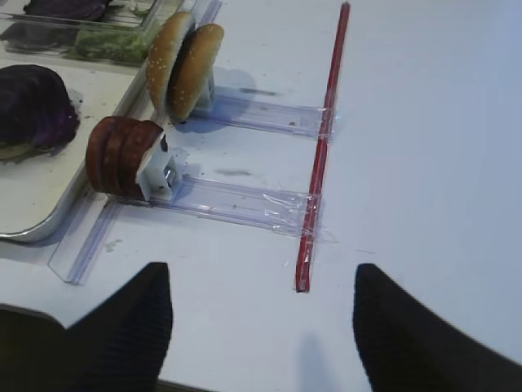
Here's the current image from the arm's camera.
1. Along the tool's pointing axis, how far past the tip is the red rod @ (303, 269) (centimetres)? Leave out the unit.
16.1
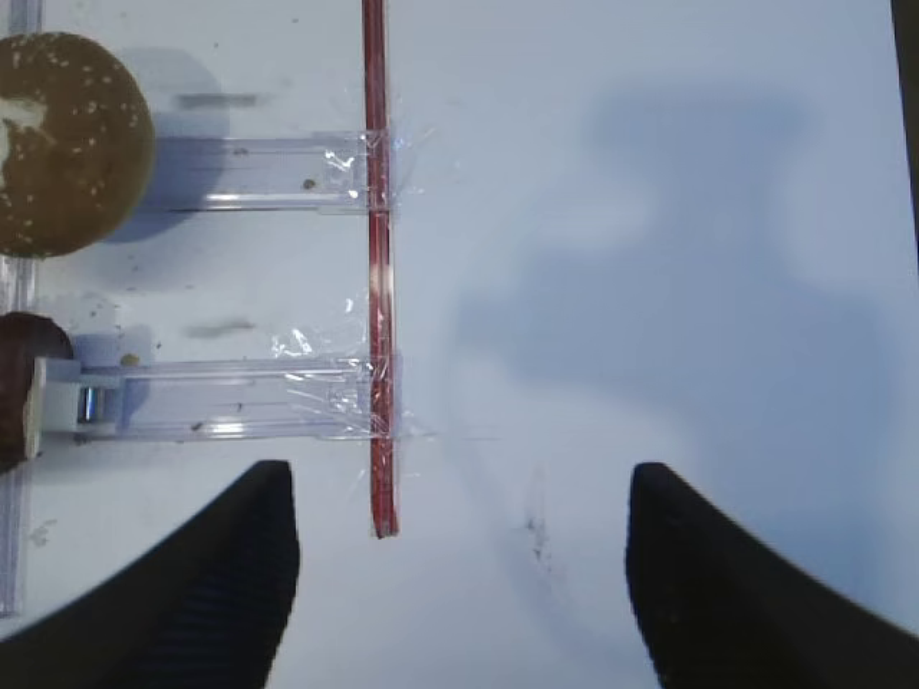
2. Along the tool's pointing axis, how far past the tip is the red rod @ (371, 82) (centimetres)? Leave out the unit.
26.4
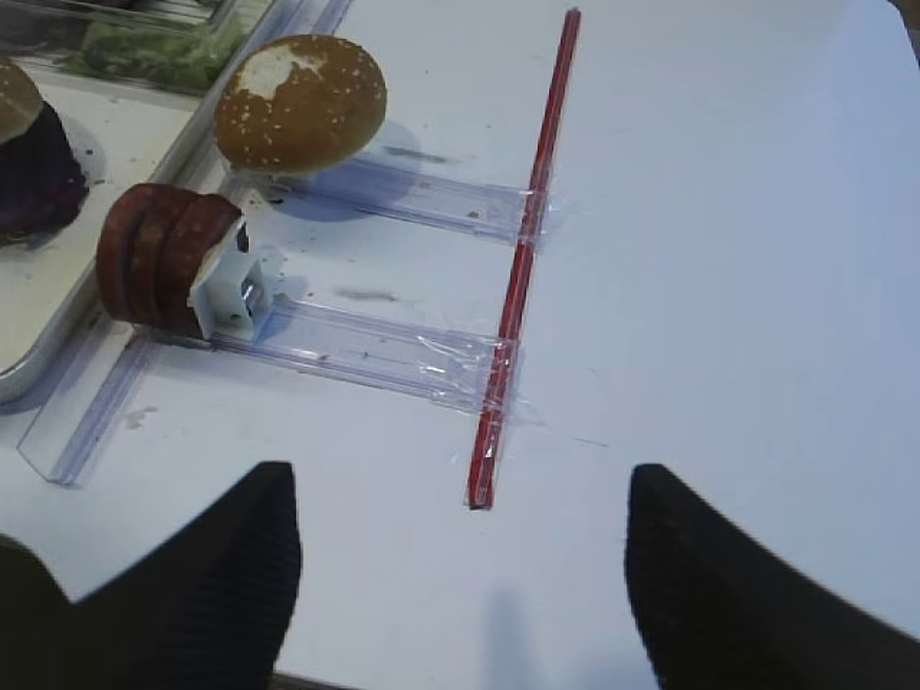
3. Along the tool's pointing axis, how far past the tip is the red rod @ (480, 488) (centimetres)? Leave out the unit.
15.6
